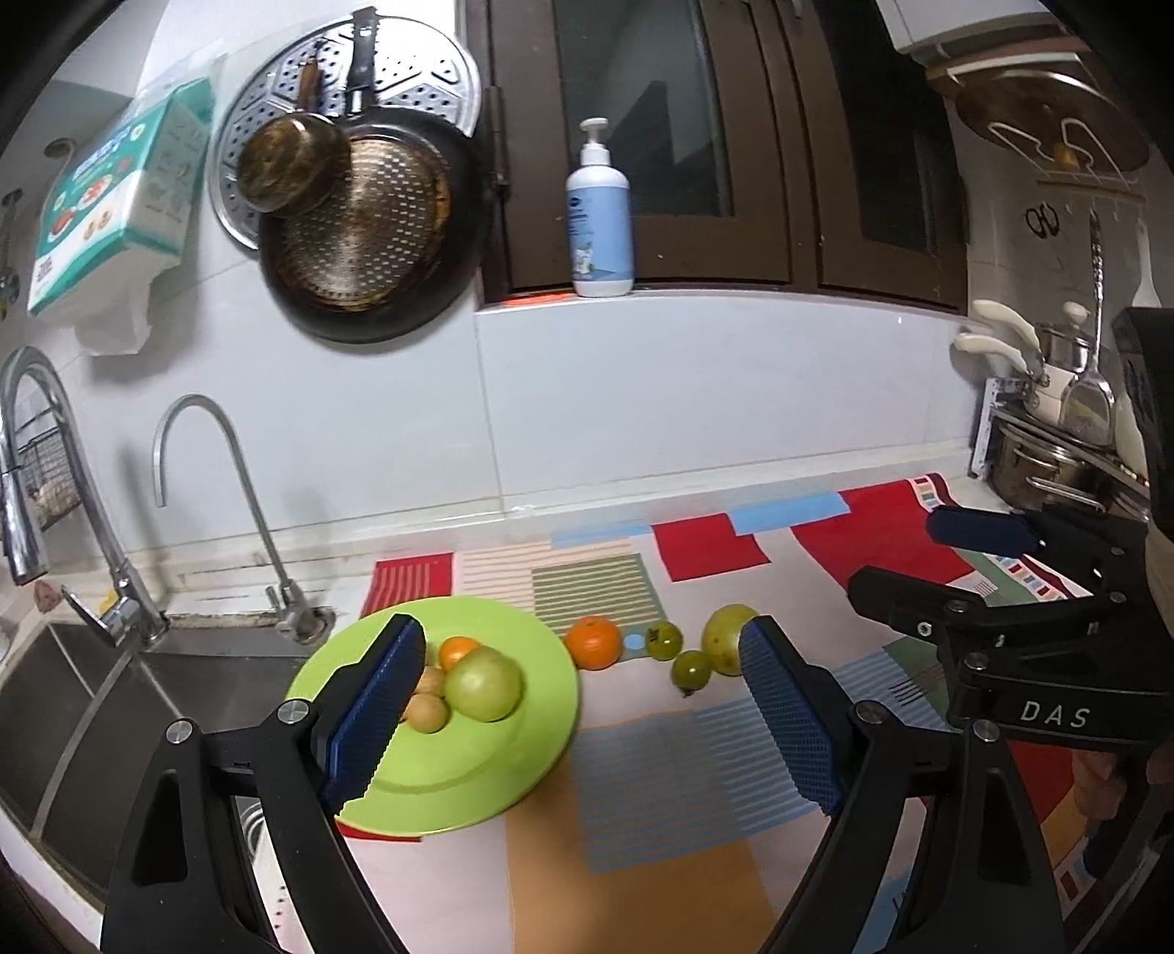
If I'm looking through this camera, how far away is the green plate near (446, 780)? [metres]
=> 0.228 metres
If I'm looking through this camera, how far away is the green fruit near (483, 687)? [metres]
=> 0.258 metres
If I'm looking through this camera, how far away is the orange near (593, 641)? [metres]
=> 0.308 metres
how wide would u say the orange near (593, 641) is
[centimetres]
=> 4.0 centimetres
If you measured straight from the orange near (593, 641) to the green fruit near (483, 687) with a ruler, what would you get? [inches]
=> 3.4 inches
